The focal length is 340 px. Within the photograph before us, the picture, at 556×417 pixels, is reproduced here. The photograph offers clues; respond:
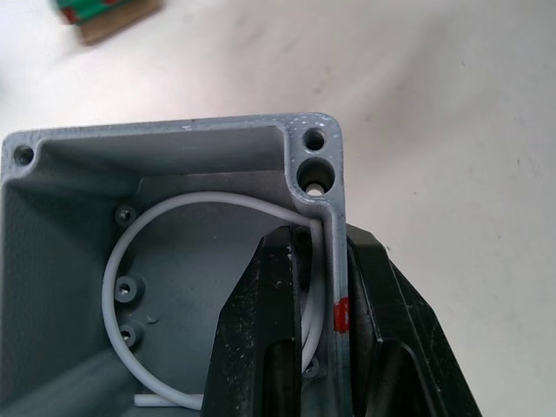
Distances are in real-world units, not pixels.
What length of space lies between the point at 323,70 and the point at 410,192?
0.07 metres

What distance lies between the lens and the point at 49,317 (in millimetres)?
84

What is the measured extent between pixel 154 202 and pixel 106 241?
1.8 cm

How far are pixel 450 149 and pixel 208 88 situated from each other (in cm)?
11.4

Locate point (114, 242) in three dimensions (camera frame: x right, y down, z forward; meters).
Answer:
(-0.052, 0.011, 0.107)

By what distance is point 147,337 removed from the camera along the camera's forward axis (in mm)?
103

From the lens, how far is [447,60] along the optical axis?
0.15 metres

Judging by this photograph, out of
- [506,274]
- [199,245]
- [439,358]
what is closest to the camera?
[439,358]

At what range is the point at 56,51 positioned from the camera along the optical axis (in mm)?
173

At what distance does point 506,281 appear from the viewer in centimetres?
13.6

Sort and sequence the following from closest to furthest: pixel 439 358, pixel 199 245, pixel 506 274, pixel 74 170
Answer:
pixel 439 358 → pixel 74 170 → pixel 199 245 → pixel 506 274

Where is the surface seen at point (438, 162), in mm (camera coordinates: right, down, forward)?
(69, -19, 147)

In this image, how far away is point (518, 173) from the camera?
0.470 ft

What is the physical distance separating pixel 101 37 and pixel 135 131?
0.453 feet

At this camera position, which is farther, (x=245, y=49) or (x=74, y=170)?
(x=245, y=49)

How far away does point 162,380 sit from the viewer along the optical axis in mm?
100

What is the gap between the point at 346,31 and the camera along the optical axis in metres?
0.16

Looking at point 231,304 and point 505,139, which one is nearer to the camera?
point 231,304

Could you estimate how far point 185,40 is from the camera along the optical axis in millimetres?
168

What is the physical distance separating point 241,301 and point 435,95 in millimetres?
135

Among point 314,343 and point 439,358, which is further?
point 314,343

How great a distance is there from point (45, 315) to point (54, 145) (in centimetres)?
4.2

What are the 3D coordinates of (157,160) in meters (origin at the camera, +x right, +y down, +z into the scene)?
(-0.032, -0.012, 0.089)
